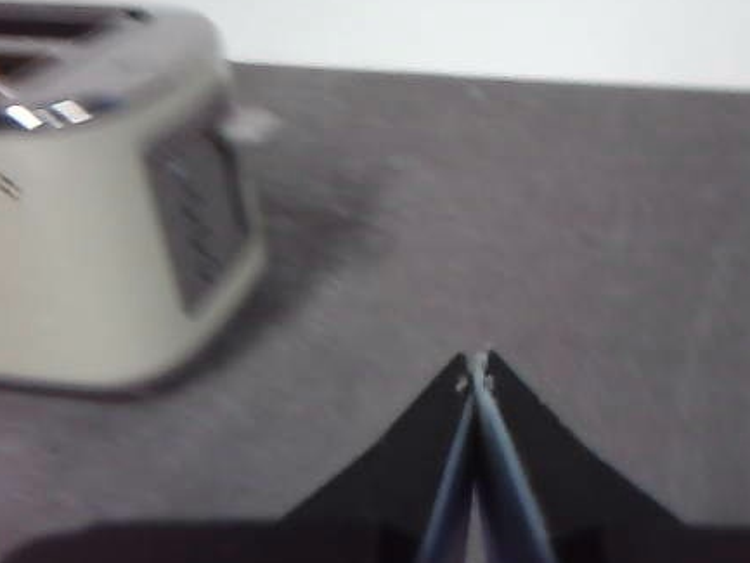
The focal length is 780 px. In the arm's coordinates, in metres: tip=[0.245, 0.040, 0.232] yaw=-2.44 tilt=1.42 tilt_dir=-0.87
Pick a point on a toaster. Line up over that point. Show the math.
Toaster: at (73, 227)
Going straight down, the gripper lands: below the picture
Gap right in the picture ≈ -0.182 m
Gap up in the picture ≈ 0.220 m
Picture right, in the arm's axes = (cos(yaw), sin(yaw)) = (cos(-2.44), sin(-2.44)) = (-0.764, -0.645)
Picture up, in the arm's axes = (-sin(yaw), cos(yaw)) = (0.645, -0.764)
Move = gap right × picture right + gap up × picture up = -0.182 × (-0.764, -0.645) + 0.220 × (0.645, -0.764) = (0.281, -0.051) m
Goal = tip + move = (0.245, 0.040) + (0.281, -0.051) = (0.526, -0.011) m
Distance to move = √(0.281² + (-0.051)²) = 0.286 m
Already lined up (within 0.02 m)? 0.286 ≥ 0.02, so no
